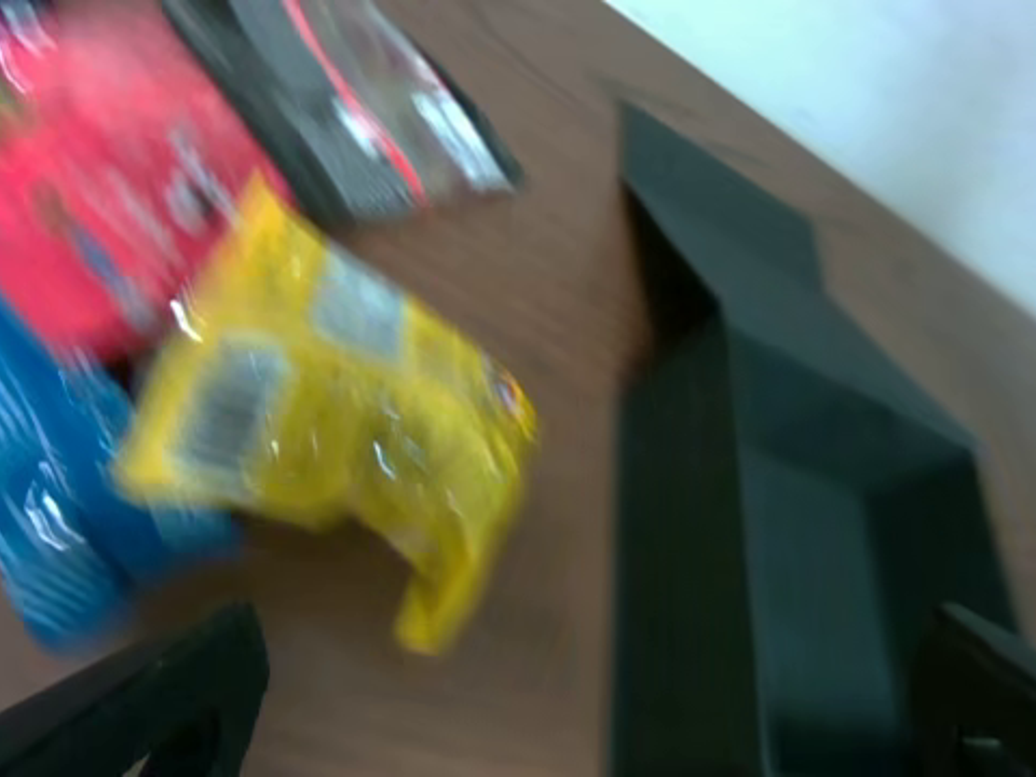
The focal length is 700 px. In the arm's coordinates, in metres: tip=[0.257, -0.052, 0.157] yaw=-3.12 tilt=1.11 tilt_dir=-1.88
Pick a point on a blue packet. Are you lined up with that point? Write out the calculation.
Blue packet: at (11, 419)
Going straight down, the gripper lands at: (274, 734)
Offset right in the picture: about -0.090 m
Offset up in the picture: about 0.065 m
Picture right, in the arm's axes = (cos(yaw), sin(yaw)) = (cos(-3.12), sin(-3.12)) = (-1.000, -0.022)
Picture up, in the arm's axes = (-sin(yaw), cos(yaw)) = (0.022, -1.000)
Move = offset right * picture right + offset up * picture up = -0.090 * (-1.000, -0.022) + 0.065 * (0.022, -1.000) = (0.091, -0.063) m
Target = tip + move = (0.257, -0.052) + (0.091, -0.063) = (0.348, -0.115) m
Distance to move = sqrt(0.091^2 + (-0.063)^2) = 0.111 m
Lined up (within 0.02 m)? 0.111 >= 0.02, so no
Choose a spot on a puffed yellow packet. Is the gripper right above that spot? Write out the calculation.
Puffed yellow packet: at (329, 411)
Going straight down, the gripper lands at: (274, 734)
Offset right in the picture: about -0.016 m (as if seen from straight overhead; perspective puts the point's pixel right of the landing spot)
Offset up in the picture: about 0.084 m
Picture right, in the arm's axes = (cos(yaw), sin(yaw)) = (cos(-3.12), sin(-3.12)) = (-1.000, -0.022)
Picture up, in the arm's axes = (-sin(yaw), cos(yaw)) = (0.022, -1.000)
Move = offset right * picture right + offset up * picture up = -0.016 * (-1.000, -0.022) + 0.084 * (0.022, -1.000) = (0.018, -0.084) m
Target = tip + move = (0.257, -0.052) + (0.018, -0.084) = (0.275, -0.136) m
Distance to move = sqrt(0.018^2 + (-0.084)^2) = 0.086 m
Lined up (within 0.02 m)? 0.086 >= 0.02, so no
